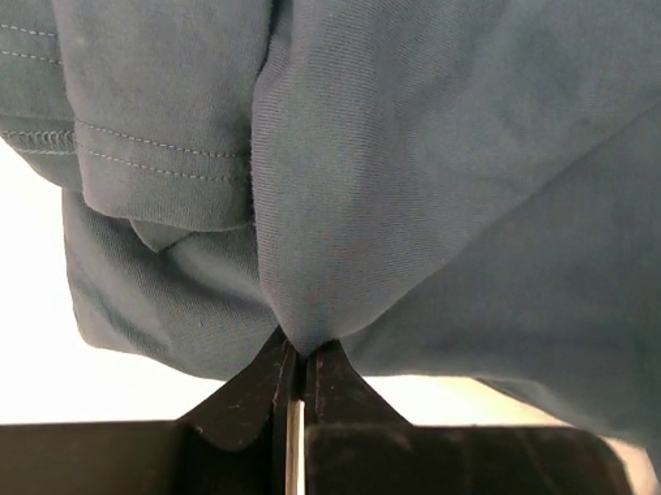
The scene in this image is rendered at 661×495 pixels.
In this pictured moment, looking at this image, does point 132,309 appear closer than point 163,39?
No

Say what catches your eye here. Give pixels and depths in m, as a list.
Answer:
- shirt (455, 153): 0.126 m

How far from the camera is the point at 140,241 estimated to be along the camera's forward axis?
0.147m

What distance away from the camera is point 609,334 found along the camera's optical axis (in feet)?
0.545

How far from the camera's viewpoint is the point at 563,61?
0.126 meters

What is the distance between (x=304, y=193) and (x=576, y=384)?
124mm

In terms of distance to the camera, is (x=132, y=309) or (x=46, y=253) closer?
(x=132, y=309)

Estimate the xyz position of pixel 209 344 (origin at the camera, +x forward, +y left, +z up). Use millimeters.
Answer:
(150, 36, -29)

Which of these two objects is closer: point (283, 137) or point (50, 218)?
point (283, 137)

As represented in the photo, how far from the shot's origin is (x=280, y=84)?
0.338 feet

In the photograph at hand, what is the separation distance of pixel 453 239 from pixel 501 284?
3.6cm

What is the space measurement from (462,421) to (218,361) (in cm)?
10.9

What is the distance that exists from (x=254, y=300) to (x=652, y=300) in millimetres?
126

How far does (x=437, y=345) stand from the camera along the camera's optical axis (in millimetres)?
163

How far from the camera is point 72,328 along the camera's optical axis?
0.744 feet

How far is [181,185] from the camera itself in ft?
0.391

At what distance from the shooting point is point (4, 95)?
11.4cm

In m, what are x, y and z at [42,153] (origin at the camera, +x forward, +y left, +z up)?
(0.129, 0.073, 0.024)
